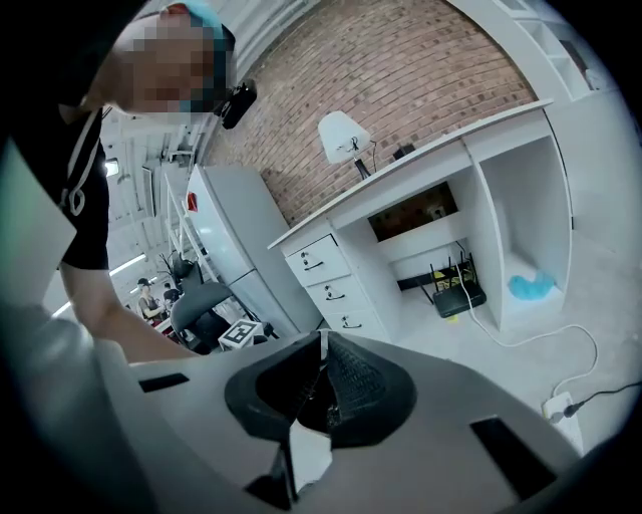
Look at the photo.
Input: I want to know how far the surface at <248, 294> is from the surface at <407, 166>. Report lengths in millimetres. Roughly is fine.
Output: 1197
Input: Report the depth value at the surface at <266, 127>. Report lengths in millimetres. Roughly is fine.
Output: 1072
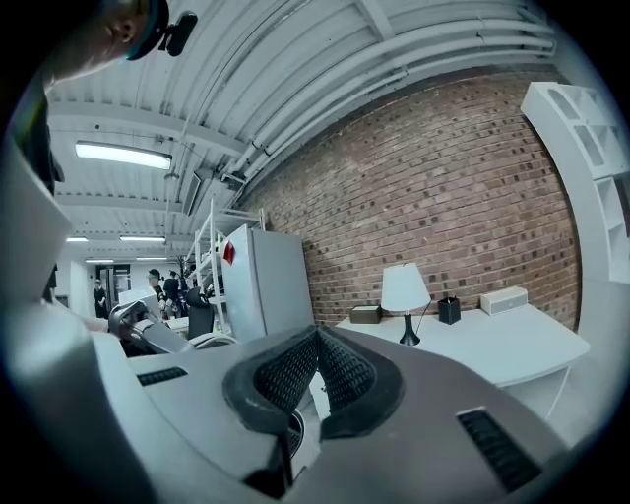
Input: I want to know how far the surface at <384, 301> is from the surface at <427, 279>. Report lengths in millimetres. Roughly is fine.
Output: 455
Input: Report the depth value at the surface at <411, 149>. Report lengths in millimetres. Roughly is fine.
Output: 841
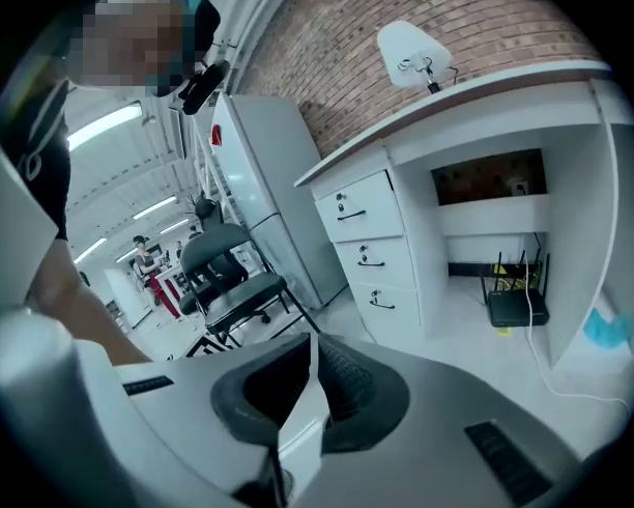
Input: I want to know how far the surface at <213, 285> is from the surface at <445, 316>. Report lengths in millimetres. Roughly is fine.
Output: 1288
Input: Report the depth value at the surface at <247, 274>. Report lengths in millimetres. Roughly is fine.
Output: 1192
